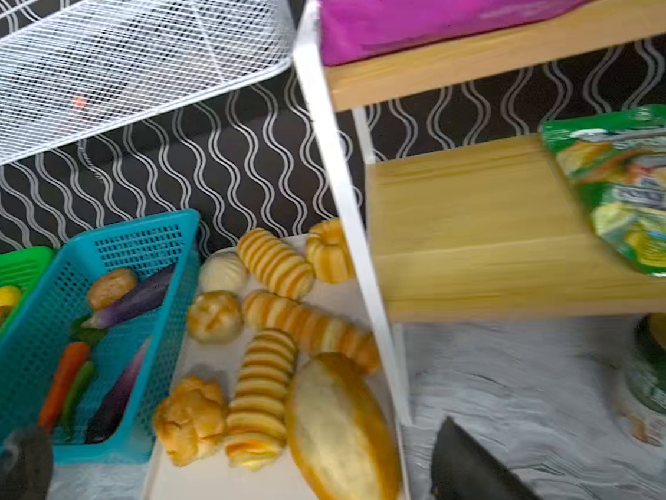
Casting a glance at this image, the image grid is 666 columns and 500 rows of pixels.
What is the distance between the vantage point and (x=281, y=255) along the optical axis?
567mm

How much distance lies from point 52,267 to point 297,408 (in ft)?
1.506

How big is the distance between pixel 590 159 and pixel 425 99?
0.210 m

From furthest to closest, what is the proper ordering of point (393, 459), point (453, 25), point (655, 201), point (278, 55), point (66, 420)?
point (66, 420)
point (393, 459)
point (278, 55)
point (655, 201)
point (453, 25)

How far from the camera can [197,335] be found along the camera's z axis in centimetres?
50.6

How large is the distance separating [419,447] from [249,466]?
16.3 cm

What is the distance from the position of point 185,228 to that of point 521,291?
1.515 ft

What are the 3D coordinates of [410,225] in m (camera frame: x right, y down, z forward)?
(0.064, -0.022, 0.381)

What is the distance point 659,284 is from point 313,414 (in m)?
0.264

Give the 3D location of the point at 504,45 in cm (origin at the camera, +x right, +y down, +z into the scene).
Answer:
(7.3, -8.6, 19.2)

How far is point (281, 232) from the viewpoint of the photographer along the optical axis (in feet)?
2.076

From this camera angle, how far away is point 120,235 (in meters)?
0.603

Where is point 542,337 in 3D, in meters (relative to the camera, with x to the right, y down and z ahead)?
(0.205, 0.081, 0.472)

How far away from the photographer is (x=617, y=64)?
502 millimetres

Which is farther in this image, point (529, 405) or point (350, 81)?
point (529, 405)

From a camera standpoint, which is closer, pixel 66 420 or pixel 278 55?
pixel 278 55

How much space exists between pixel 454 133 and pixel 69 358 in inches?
23.81

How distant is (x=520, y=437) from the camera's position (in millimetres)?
410

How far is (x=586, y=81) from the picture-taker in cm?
51.2

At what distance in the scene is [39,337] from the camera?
20.19 inches

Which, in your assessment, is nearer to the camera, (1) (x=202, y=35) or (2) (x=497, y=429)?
(1) (x=202, y=35)

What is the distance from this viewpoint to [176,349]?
501 mm

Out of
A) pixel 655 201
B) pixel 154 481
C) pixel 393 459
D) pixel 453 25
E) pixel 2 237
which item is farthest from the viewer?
pixel 2 237
